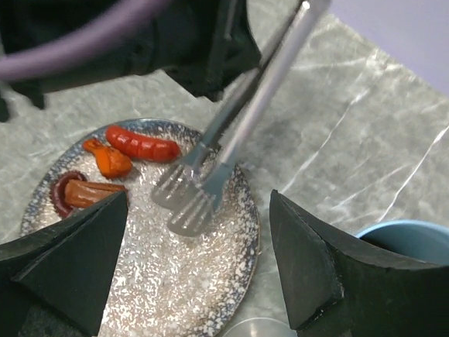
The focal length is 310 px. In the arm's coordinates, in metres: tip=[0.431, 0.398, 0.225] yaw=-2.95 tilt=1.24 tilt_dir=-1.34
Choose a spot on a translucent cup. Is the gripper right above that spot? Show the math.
Translucent cup: at (257, 332)
Going straight down, the gripper lands at: (225, 242)
Error right in the picture ≈ 0.031 m
Error up in the picture ≈ -0.088 m
Picture right, in the arm's axes = (cos(yaw), sin(yaw)) = (cos(-2.95), sin(-2.95)) = (-0.982, -0.190)
Picture up, in the arm's axes = (-sin(yaw), cos(yaw)) = (0.190, -0.982)
Move = error right × picture right + error up × picture up = 0.031 × (-0.982, -0.190) + (-0.088) × (0.190, -0.982) = (-0.047, 0.081) m
Goal = tip + move = (0.431, 0.398) + (-0.047, 0.081) = (0.384, 0.479) m
Distance to move = √((-0.047)² + 0.081²) = 0.094 m
Lined up (within 0.02 m)? 0.094 ≥ 0.02, so no
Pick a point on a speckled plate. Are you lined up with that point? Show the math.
Speckled plate: at (178, 288)
Going straight down, the gripper lands at: (225, 242)
Error right in the picture ≈ -0.051 m
Error up in the picture ≈ -0.047 m
Picture right, in the arm's axes = (cos(yaw), sin(yaw)) = (cos(-2.95), sin(-2.95)) = (-0.982, -0.190)
Picture up, in the arm's axes = (-sin(yaw), cos(yaw)) = (0.190, -0.982)
Move = error right × picture right + error up × picture up = -0.051 × (-0.982, -0.190) + (-0.047) × (0.190, -0.982) = (0.041, 0.056) m
Goal = tip + move = (0.431, 0.398) + (0.041, 0.056) = (0.472, 0.454) m
Distance to move = √(0.041² + 0.056²) = 0.069 m
Lined up (within 0.02 m)? 0.069 ≥ 0.02, so no
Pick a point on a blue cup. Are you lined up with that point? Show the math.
Blue cup: at (422, 240)
Going straight down, the gripper lands at: (225, 242)
Error right in the picture ≈ 0.143 m
Error up in the picture ≈ -0.013 m
Picture right, in the arm's axes = (cos(yaw), sin(yaw)) = (cos(-2.95), sin(-2.95)) = (-0.982, -0.190)
Picture up, in the arm's axes = (-sin(yaw), cos(yaw)) = (0.190, -0.982)
Move = error right × picture right + error up × picture up = 0.143 × (-0.982, -0.190) + (-0.013) × (0.190, -0.982) = (-0.143, -0.014) m
Goal = tip + move = (0.431, 0.398) + (-0.143, -0.014) = (0.288, 0.384) m
Distance to move = √((-0.143)² + (-0.014)²) = 0.144 m
Lined up (within 0.02 m)? 0.144 ≥ 0.02, so no
